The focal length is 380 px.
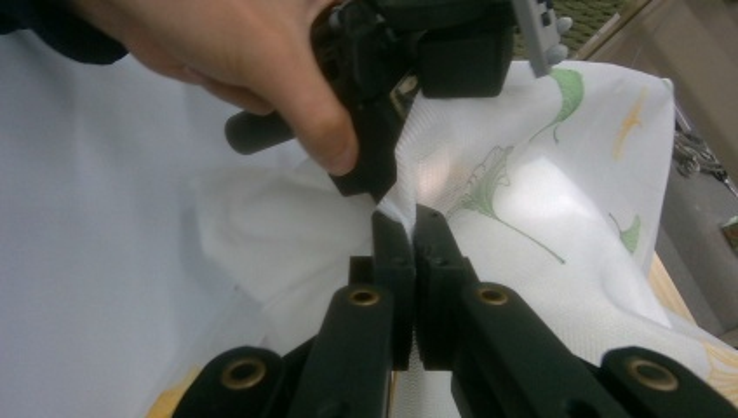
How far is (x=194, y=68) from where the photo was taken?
142 mm

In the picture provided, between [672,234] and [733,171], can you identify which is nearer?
[733,171]

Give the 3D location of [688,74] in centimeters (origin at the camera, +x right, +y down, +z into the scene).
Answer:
(100.1, -42.1, 117.4)

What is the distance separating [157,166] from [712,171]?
6.683 ft

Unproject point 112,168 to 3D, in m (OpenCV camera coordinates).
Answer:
(-0.170, -0.027, 0.250)

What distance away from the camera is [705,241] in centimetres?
142.8

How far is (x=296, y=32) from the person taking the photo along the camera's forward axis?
0.444ft

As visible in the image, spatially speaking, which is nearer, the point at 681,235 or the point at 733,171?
the point at 733,171

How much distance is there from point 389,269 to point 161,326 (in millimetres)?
198

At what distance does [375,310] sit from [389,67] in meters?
0.102

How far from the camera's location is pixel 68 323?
0.208m

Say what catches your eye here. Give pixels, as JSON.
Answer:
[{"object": "cloth", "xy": [538, 201]}]

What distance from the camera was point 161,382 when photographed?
0.690ft

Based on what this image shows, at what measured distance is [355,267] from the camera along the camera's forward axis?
0.292 feet

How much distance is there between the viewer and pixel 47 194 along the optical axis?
232 millimetres

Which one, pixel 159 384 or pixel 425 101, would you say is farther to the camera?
pixel 159 384

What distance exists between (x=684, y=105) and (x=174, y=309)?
1545 millimetres

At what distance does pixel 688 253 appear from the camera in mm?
1367
